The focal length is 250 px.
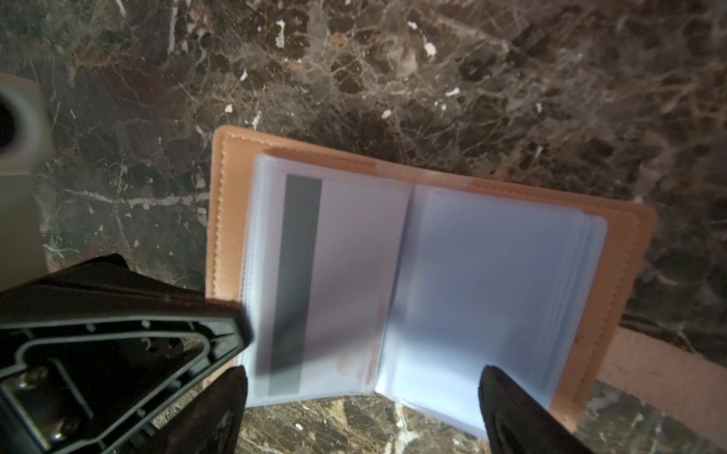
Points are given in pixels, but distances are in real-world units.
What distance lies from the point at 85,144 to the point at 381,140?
273 mm

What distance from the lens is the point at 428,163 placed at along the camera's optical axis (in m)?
0.113

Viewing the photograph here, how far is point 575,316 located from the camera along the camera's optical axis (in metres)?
0.090

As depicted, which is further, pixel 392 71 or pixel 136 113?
pixel 136 113

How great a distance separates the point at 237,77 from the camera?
0.149 metres

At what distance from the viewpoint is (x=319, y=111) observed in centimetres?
13.1

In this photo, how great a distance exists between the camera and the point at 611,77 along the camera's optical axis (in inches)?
3.40

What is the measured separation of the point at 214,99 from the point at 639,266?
0.217m

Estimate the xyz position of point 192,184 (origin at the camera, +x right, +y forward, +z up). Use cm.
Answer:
(-11.6, 17.6, 3.3)

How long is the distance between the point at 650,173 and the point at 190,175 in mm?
234

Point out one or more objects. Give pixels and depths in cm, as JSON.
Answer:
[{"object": "striped white card", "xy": [345, 275], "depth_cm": 10.1}, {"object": "tan card holder", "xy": [232, 235], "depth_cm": 10.1}]

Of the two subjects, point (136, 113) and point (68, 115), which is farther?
point (68, 115)

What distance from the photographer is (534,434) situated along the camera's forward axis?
6.4 centimetres

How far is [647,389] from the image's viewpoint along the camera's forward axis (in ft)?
0.307

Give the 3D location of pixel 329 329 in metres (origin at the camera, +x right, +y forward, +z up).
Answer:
(-0.013, 0.106, -0.036)

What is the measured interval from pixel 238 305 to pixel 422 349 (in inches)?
3.07

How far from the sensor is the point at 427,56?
108 millimetres

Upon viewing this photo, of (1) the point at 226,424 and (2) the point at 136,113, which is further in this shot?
(2) the point at 136,113
